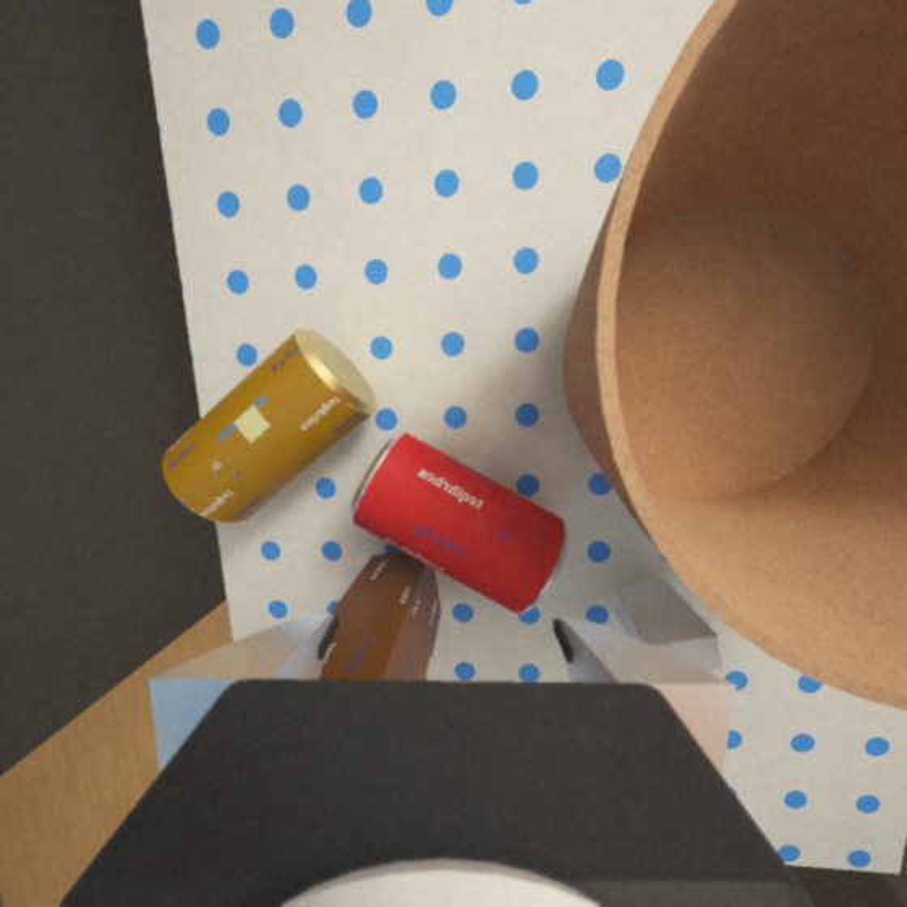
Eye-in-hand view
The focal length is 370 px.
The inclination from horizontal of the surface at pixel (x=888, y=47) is 82 deg.
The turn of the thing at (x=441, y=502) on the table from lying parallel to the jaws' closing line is 27 deg.
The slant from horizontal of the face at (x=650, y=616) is 90 deg.
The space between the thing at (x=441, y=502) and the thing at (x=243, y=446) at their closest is 1.9 cm.
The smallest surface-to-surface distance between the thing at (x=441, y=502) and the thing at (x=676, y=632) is 6.0 cm.
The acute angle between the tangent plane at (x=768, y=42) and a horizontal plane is 83 deg.
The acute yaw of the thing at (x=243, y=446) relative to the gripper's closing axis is 40 deg.
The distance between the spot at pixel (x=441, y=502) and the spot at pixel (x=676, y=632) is 15.1 cm.
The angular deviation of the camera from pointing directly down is 11 deg.
